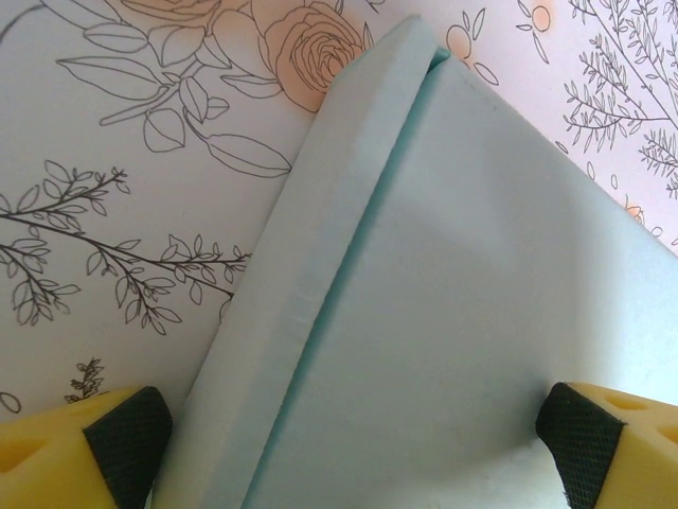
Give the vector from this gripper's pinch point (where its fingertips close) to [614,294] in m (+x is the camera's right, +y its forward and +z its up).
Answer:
(0.062, 0.001, 0.025)

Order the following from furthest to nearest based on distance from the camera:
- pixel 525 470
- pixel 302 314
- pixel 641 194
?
pixel 641 194 → pixel 525 470 → pixel 302 314

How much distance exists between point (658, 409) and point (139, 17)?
0.13 metres

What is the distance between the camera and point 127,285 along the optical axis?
0.09 metres

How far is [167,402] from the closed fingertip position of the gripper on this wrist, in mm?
42

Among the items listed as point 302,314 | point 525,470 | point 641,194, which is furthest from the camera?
point 641,194

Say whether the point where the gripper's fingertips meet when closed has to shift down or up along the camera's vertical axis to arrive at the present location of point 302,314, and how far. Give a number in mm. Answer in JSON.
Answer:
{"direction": "up", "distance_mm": 25}

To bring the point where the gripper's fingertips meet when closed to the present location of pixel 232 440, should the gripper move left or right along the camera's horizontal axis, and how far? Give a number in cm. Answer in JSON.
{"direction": "left", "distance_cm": 1.8}

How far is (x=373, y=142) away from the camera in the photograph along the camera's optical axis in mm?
70

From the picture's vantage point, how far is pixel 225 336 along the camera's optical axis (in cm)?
8.8

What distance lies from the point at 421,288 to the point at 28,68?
84 mm

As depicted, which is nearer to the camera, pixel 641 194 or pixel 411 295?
pixel 411 295

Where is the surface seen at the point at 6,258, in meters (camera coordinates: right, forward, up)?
(-0.065, 0.079, -0.001)

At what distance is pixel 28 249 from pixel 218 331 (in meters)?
0.04

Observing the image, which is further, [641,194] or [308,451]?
[641,194]

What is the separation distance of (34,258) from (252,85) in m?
0.06

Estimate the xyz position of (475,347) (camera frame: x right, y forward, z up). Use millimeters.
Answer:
(26, 80, -18)

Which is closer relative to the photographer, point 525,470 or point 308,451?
point 308,451

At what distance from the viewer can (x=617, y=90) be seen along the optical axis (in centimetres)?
15.6

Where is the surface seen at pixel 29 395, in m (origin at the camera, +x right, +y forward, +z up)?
(-0.063, 0.083, -0.028)

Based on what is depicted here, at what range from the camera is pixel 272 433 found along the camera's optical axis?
0.213 feet

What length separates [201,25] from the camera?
8.9 centimetres

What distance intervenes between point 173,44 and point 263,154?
0.096 feet

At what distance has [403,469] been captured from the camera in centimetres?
7.5

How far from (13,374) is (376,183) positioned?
8.0 centimetres

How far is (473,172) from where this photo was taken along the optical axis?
0.259ft

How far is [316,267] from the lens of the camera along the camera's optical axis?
67mm
